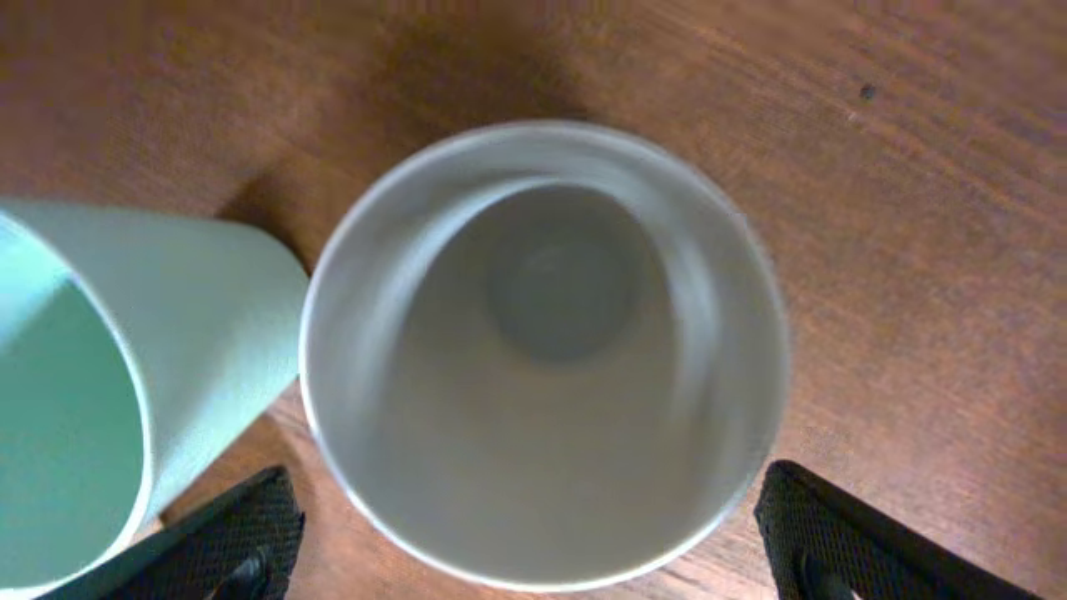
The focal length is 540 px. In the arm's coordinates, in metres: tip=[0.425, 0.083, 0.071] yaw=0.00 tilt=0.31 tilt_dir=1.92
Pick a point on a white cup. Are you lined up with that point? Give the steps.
White cup: at (546, 344)
Where the gripper would land: (556, 382)
Offset right in the picture: about -0.004 m
Offset up in the picture: about 0.009 m
Picture right, in the arm's axes = (cos(yaw), sin(yaw)) = (cos(0.00), sin(0.00)) = (1.000, 0.000)
Picture up, in the arm's axes = (-sin(yaw), cos(yaw)) = (0.000, 1.000)
Move = offset right * picture right + offset up * picture up = -0.004 * (1.000, 0.000) + 0.009 * (0.000, 1.000) = (-0.004, 0.009) m
New position = tip + move = (0.425, 0.083) + (-0.004, 0.009) = (0.421, 0.092) m
Distance to move = sqrt((-0.004)^2 + 0.009^2) = 0.010 m
Lined up (within 0.02 m)? 0.010 < 0.02, so yes
